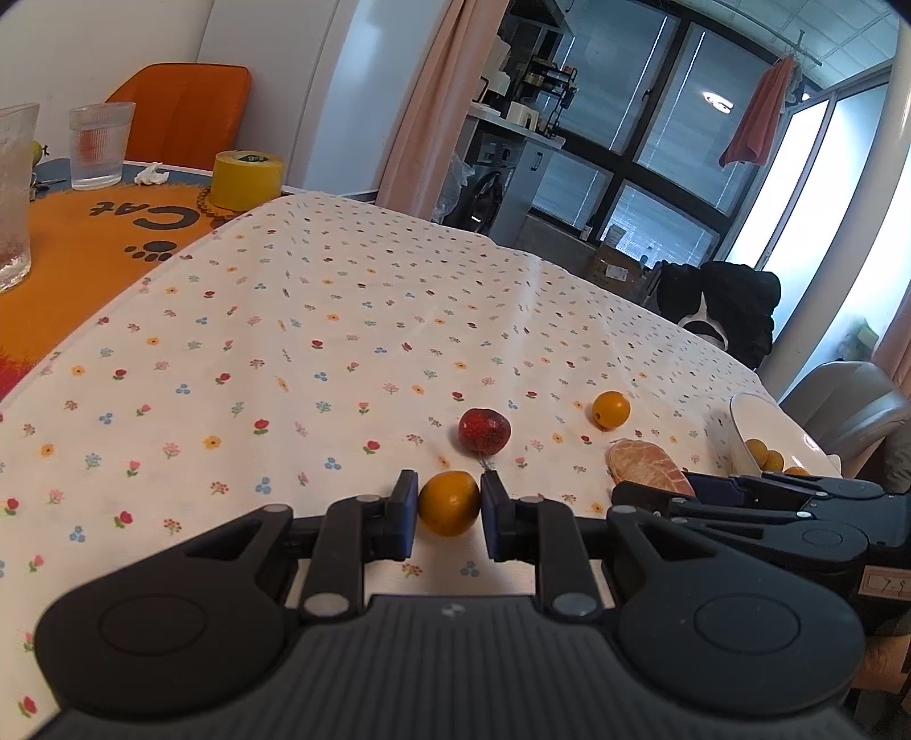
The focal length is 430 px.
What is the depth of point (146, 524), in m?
0.119
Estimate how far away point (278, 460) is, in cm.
15.3
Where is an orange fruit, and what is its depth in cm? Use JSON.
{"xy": [450, 497], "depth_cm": 13.6}
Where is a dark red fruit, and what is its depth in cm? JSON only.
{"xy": [485, 430], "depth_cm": 20.0}
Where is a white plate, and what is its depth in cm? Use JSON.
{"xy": [757, 420], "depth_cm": 32.7}
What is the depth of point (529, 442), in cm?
23.3
